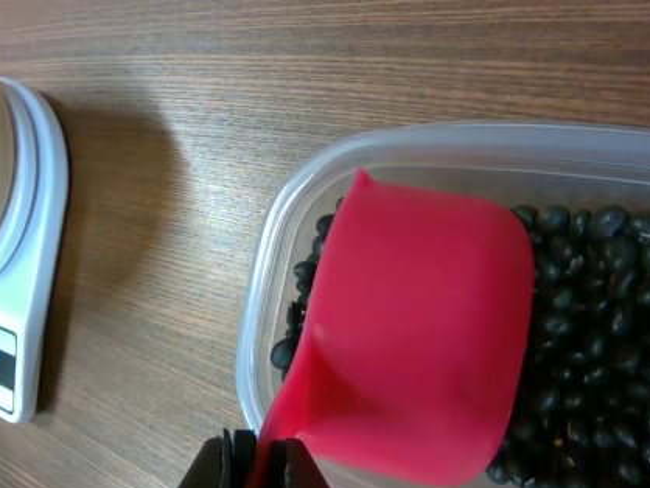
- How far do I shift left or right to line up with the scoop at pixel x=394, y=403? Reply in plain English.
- Lining my fingers up with the scoop at pixel x=394, y=403 takes a sideways move of 3 cm to the right.
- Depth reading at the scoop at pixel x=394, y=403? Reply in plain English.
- The camera sees the scoop at pixel x=394, y=403 at a depth of 13 cm.
